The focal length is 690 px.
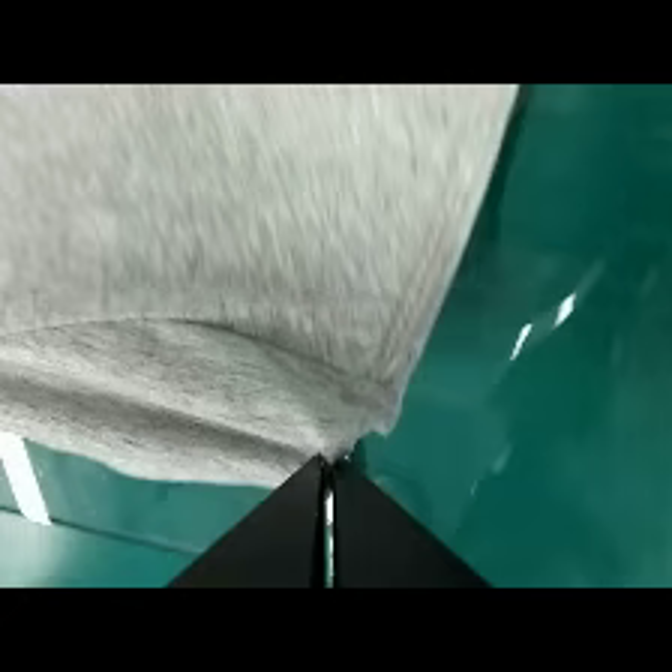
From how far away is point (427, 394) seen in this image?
0.802 feet

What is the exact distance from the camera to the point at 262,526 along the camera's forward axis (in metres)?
0.12

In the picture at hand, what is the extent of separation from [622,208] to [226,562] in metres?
0.15

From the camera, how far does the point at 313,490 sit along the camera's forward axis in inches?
5.61

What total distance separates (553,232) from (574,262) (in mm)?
11

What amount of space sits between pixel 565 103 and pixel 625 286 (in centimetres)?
5.6

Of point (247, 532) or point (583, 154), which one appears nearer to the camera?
point (247, 532)

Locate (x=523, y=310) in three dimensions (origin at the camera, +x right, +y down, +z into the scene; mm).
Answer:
(73, -20, 216)

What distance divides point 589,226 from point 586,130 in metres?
0.03

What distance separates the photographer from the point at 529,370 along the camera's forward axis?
22.6cm

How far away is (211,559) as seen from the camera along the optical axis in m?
0.11

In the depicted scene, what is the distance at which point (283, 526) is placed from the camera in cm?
12.5

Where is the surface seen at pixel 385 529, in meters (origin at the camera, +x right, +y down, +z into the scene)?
(0.017, 0.028, 0.122)

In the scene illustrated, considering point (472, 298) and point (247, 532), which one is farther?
point (472, 298)

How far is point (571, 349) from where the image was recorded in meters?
0.22

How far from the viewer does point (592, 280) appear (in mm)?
203

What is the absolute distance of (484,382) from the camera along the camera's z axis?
0.767ft

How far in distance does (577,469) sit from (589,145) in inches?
4.40

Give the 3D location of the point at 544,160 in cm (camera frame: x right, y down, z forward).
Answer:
(7.0, -5.9, 19.1)

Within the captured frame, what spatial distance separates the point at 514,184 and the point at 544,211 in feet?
0.04

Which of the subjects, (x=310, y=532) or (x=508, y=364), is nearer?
(x=310, y=532)
